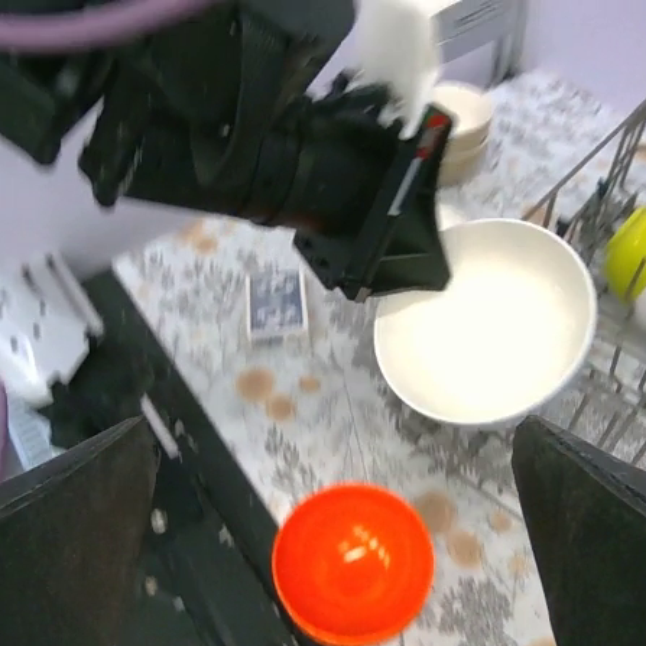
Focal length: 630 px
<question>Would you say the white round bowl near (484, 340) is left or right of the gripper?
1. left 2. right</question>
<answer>2</answer>
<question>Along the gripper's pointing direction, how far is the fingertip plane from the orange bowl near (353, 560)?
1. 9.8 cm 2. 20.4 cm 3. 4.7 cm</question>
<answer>1</answer>
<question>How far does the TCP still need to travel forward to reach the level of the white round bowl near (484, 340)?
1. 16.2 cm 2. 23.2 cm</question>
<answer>1</answer>
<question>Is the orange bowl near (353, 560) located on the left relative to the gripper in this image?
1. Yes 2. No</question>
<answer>2</answer>
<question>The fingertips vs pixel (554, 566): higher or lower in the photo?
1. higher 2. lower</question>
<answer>1</answer>
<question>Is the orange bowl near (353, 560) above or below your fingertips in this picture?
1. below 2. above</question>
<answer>1</answer>
